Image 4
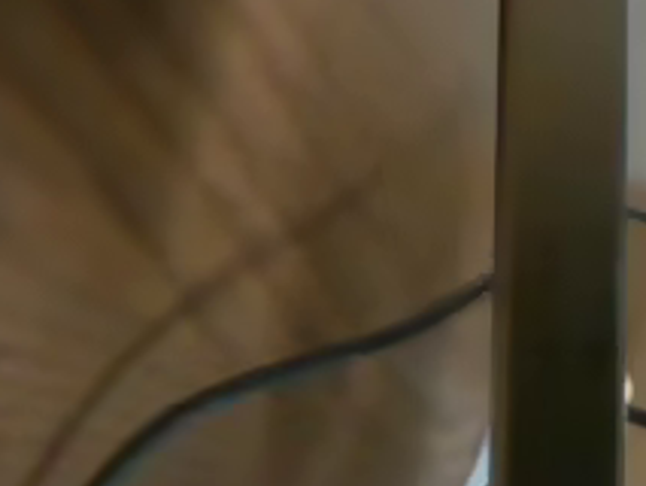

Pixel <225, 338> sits 0.254 m from the camera.
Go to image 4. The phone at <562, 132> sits 0.065 m from the camera.
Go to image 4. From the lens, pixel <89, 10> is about 0.176 m away.
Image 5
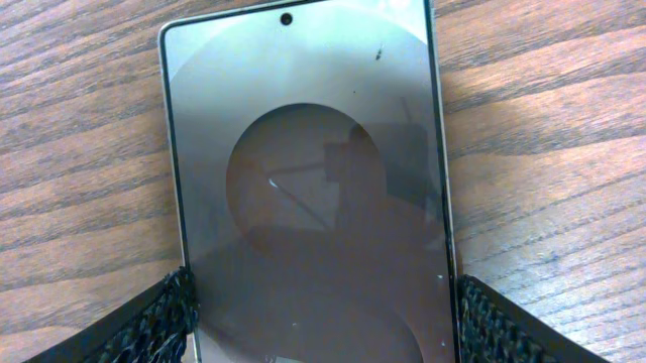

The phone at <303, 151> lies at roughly 0.093 m from the camera.
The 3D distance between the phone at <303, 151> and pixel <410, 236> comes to 0.038 m.
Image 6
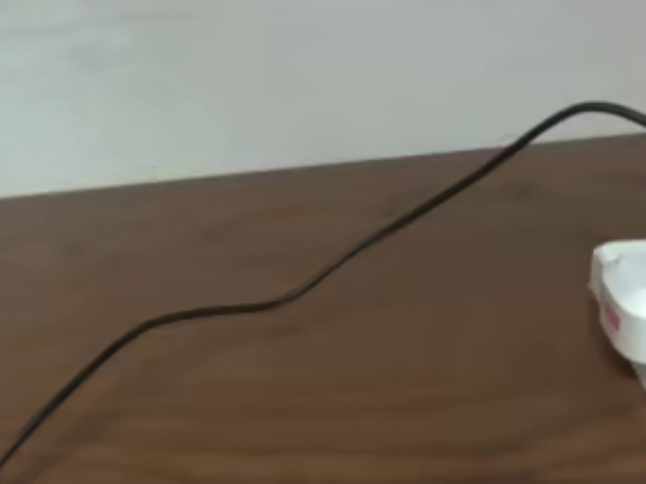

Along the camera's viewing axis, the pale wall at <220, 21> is 0.565 m out.
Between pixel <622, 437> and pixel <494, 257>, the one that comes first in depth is pixel <622, 437>.
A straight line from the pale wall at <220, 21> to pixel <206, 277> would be 0.209 m long.
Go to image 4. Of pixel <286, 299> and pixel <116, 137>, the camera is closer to pixel <116, 137>.
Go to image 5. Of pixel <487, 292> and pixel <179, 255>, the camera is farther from pixel <179, 255>.
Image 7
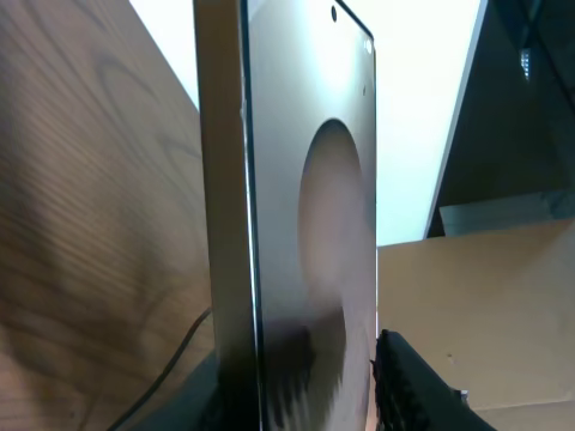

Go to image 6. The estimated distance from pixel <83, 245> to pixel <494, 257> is 0.292 m.
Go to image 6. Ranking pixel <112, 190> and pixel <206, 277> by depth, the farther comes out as pixel <112, 190>.
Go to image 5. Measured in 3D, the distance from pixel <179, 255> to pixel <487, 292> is 0.090 m.
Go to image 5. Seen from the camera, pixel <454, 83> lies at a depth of 0.093 m.
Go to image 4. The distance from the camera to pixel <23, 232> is 0.184 m.
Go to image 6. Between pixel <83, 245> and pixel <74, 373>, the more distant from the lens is pixel <83, 245>.
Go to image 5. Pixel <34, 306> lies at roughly 0.110 m from the camera.
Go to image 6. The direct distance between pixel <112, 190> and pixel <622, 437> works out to 0.447 m.
